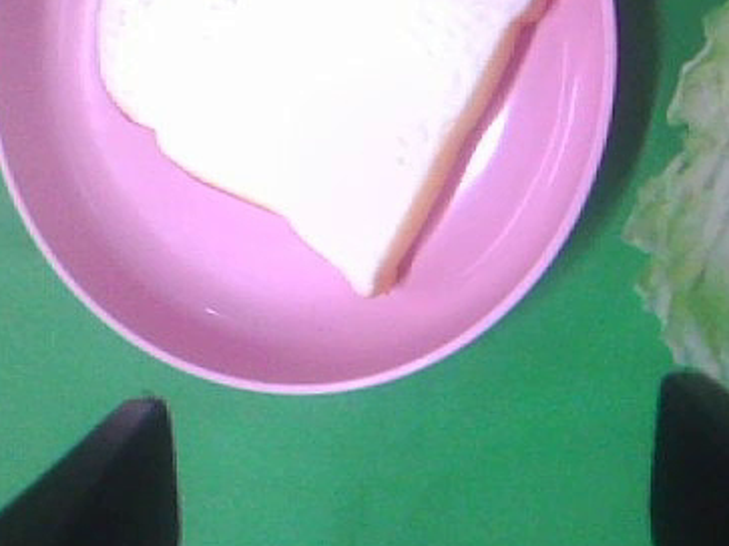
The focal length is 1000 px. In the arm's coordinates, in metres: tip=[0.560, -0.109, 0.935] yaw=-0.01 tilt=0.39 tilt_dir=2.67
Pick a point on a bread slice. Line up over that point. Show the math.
Bread slice: pixel (308, 49)
Spot straight below the gripper: (609, 185)
Error right in the picture ≈ -0.089 m
Error up in the picture ≈ 0.040 m
Picture right, in the arm's axes = (cos(yaw), sin(yaw)) = (cos(-0.01), sin(-0.01)) = (1.000, -0.010)
Picture up, in the arm's axes = (-sin(yaw), cos(yaw)) = (0.010, 1.000)
Move = error right × picture right + error up × picture up = -0.089 × (1.000, -0.010) + 0.040 × (0.010, 1.000) = (-0.089, 0.041) m
New position = tip + move = (0.560, -0.109) + (-0.089, 0.041) = (0.471, -0.068) m
Length of the move = √((-0.089)² + 0.041²) = 0.098 m
Lined up already (within 0.02 m)? 0.098 ≥ 0.02, so no
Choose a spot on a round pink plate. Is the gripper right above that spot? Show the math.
Round pink plate: pixel (197, 274)
Spot straight below the gripper: (609, 185)
Error right in the picture ≈ -0.136 m
Error up in the picture ≈ -0.038 m
Picture right, in the arm's axes = (cos(yaw), sin(yaw)) = (cos(-0.01), sin(-0.01)) = (1.000, -0.010)
Picture up, in the arm's axes = (-sin(yaw), cos(yaw)) = (0.010, 1.000)
Move = error right × picture right + error up × picture up = -0.136 × (1.000, -0.010) + (-0.038) × (0.010, 1.000) = (-0.136, -0.037) m
New position = tip + move = (0.560, -0.109) + (-0.136, -0.037) = (0.424, -0.146) m
Length of the move = √((-0.136)² + (-0.037)²) = 0.141 m
Lined up (within 0.02 m)? 0.141 ≥ 0.02, so no
